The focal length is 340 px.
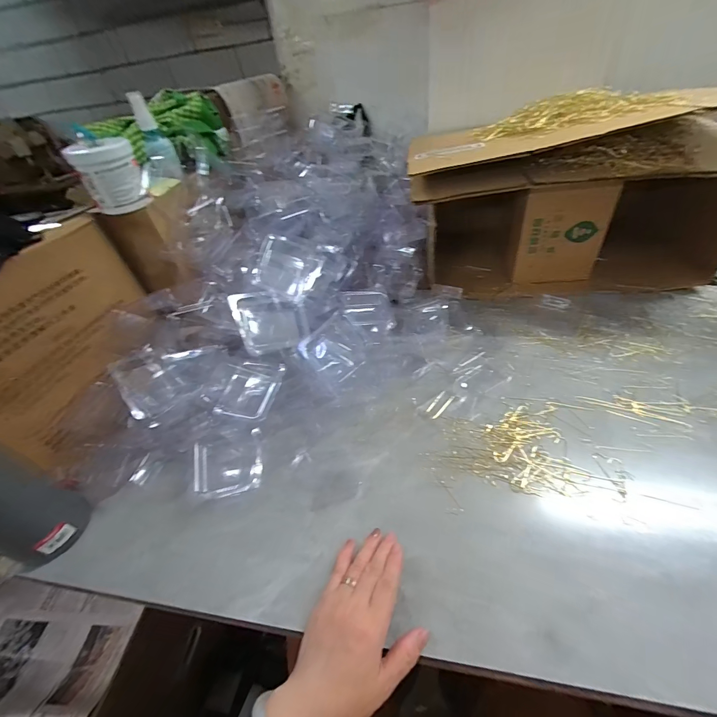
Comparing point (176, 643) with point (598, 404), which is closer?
point (598, 404)

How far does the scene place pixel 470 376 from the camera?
21.02 inches

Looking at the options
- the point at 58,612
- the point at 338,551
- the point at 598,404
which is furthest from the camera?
the point at 58,612

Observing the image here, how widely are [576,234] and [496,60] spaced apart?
1.376 ft

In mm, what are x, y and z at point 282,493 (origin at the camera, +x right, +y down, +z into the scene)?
(-97, 173, 436)

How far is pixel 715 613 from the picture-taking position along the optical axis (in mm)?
305

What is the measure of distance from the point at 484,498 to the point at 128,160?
65.2 centimetres

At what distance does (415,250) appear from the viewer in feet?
2.213

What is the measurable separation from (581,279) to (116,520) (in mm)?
883

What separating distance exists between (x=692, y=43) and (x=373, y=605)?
120.0 centimetres

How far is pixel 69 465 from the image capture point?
1.716 feet

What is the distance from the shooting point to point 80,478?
0.450 m

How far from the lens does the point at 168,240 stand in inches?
21.19

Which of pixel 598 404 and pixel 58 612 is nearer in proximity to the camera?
pixel 598 404

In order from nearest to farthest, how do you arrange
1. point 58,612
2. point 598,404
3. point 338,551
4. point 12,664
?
1. point 338,551
2. point 598,404
3. point 12,664
4. point 58,612

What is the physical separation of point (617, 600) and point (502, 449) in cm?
17.2

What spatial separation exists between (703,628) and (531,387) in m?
0.289

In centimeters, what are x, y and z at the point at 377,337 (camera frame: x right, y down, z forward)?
(3.2, -3.4, 56.1)

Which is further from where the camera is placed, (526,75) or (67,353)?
(526,75)

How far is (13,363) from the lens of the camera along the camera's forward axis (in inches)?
16.71

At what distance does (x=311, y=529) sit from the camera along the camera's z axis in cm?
39.5

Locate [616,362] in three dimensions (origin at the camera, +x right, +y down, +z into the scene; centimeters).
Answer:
(40.5, 0.7, 53.1)

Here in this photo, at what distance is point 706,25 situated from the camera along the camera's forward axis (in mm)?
700
